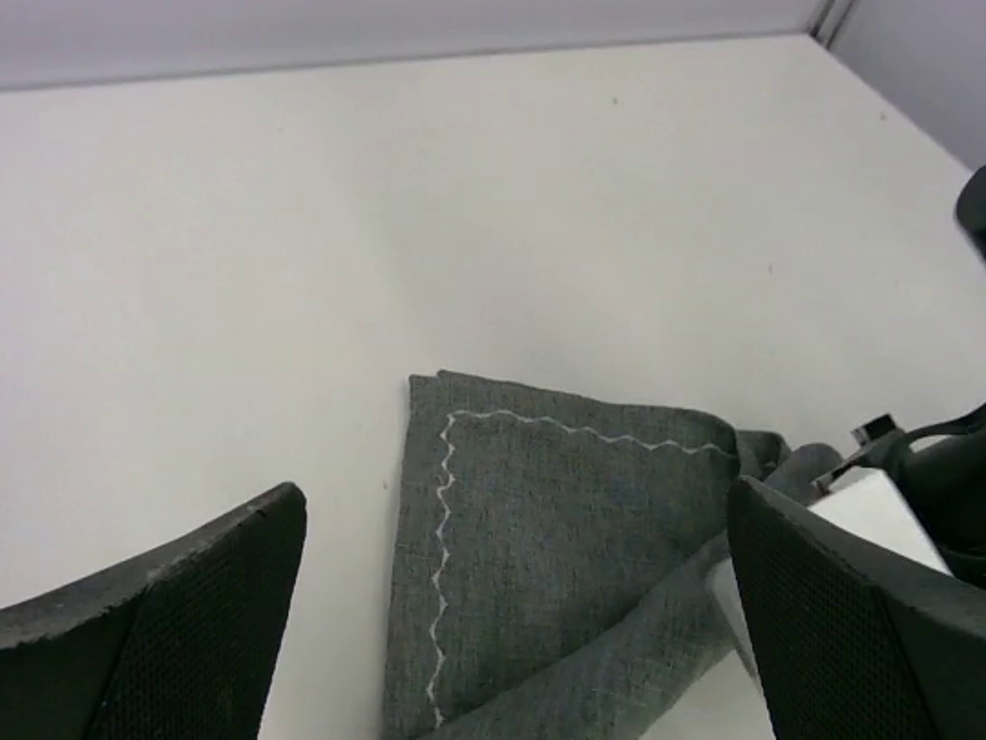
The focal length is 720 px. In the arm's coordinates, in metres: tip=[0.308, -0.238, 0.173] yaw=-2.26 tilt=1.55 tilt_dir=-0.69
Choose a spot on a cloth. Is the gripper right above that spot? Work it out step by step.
Cloth: pixel (563, 519)
Spot straight below the gripper: (424, 714)
Error right in the image ≈ 0.057 m
Error up in the image ≈ 0.085 m
Image right, in the arm's axes = (cos(yaw), sin(yaw)) = (cos(-2.26), sin(-2.26)) = (-0.636, -0.772)
Image up, in the arm's axes = (-sin(yaw), cos(yaw)) = (0.772, -0.636)
Move = error right × image right + error up × image up = 0.057 × (-0.636, -0.772) + 0.085 × (0.772, -0.636) = (0.029, -0.098) m
Target = tip + move = (0.308, -0.238) + (0.029, -0.098) = (0.337, -0.336) m
Length of the move = √(0.029² + (-0.098)²) = 0.102 m
Lined up (within 0.02 m)? 0.102 ≥ 0.02, so no
